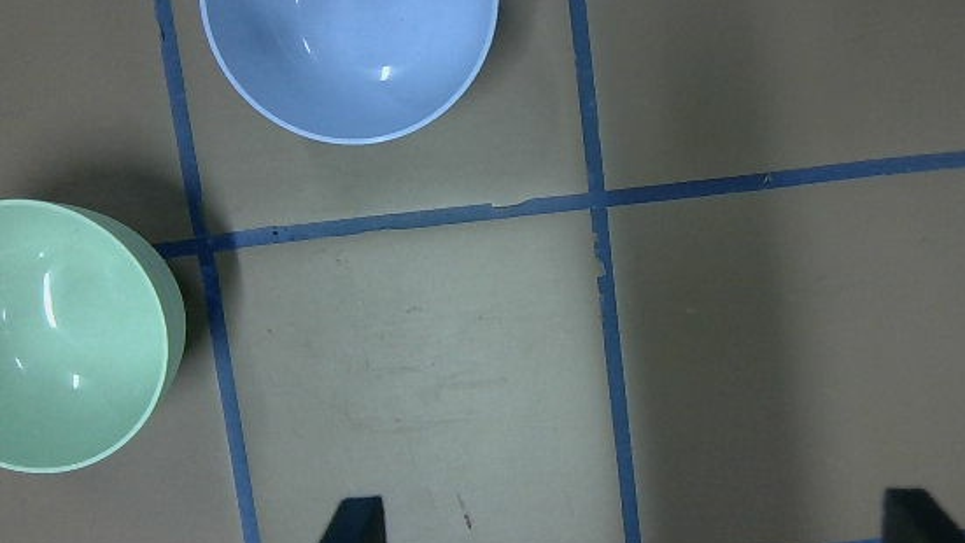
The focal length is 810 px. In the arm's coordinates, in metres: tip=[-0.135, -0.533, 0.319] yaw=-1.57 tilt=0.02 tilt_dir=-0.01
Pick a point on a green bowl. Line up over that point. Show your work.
Green bowl: pixel (91, 300)
Spot straight below the gripper: (590, 265)
Error right in the image ≈ -0.303 m
Error up in the image ≈ -0.015 m
Image right, in the arm's axes = (cos(yaw), sin(yaw)) = (cos(-1.57), sin(-1.57)) = (0.001, -1.000)
Image up, in the arm's axes = (-sin(yaw), cos(yaw)) = (1.000, 0.001)
Move = error right × image right + error up × image up = -0.303 × (0.001, -1.000) + (-0.015) × (1.000, 0.001) = (-0.015, 0.303) m
Target = tip + move = (-0.135, -0.533) + (-0.015, 0.303) = (-0.150, -0.230) m
Length of the move = √((-0.015)² + 0.303²) = 0.303 m
Lined up already (within 0.02 m)? 0.303 ≥ 0.02, so no
